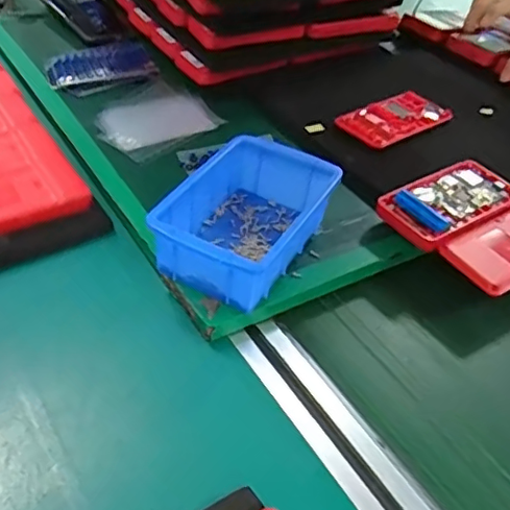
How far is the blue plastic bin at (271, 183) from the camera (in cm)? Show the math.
Opposite edges: (270, 140), (200, 291)
True size ≈ 13.0 cm
Apparent size = √((270 - 200)² + (291 - 140)²) = 166 px
Focal length ≈ 580 px
Distance from the camera = focal length × true size / apparent size = 580 × 13.0 / 166 = 45.4 cm
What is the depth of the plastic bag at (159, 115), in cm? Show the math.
Opposite edges: (101, 140), (199, 97)
True size ≈ 11.0 cm
Apparent size = √((199 - 101)² + (140 - 97)²) = 107 px
Distance from the camera = focal length × true size / apparent size = 580 × 11.0 / 107 = 59.6 cm
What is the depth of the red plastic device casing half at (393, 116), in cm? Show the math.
Opposite edges: (334, 124), (453, 115)
True size ≈ 12.1 cm
Apparent size = √((453 - 334)² + (124 - 115)²) = 119 px
Distance from the camera = focal length × true size / apparent size = 580 × 12.1 / 119 = 59.0 cm
